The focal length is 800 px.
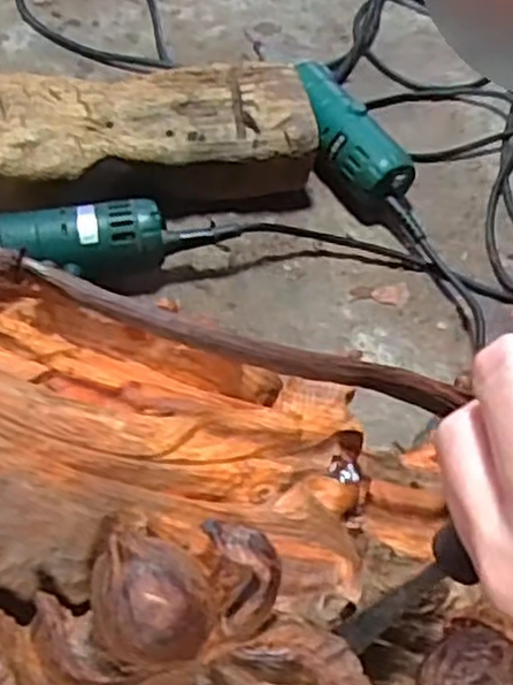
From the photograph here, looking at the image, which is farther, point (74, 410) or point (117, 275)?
point (117, 275)

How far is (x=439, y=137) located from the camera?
726 millimetres

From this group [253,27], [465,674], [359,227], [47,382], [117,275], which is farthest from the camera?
[253,27]

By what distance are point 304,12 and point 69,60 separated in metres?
0.245

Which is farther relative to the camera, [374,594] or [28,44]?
[28,44]

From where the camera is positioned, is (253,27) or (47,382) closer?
(47,382)

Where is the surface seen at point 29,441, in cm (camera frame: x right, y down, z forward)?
(-6.3, 2.8, 21.9)

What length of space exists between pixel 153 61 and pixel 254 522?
1.855 feet

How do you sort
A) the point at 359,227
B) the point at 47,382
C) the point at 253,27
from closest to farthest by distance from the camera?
the point at 47,382 → the point at 359,227 → the point at 253,27

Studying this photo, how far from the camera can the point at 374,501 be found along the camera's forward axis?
0.997 ft

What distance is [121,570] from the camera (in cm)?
19.5

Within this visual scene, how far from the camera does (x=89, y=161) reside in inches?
22.76

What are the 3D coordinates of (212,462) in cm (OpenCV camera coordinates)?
(-1.4, 3.8, 25.1)

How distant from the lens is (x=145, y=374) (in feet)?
0.923

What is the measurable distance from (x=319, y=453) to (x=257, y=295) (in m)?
0.324

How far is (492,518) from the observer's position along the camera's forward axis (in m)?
0.173

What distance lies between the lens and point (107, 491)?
0.747ft

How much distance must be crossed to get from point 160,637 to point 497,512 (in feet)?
0.278

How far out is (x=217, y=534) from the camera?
0.672 ft

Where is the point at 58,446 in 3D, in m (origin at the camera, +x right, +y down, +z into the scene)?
(-0.056, 0.029, 0.223)

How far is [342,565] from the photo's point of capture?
25.6cm

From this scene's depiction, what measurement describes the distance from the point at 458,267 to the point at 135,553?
1.619ft
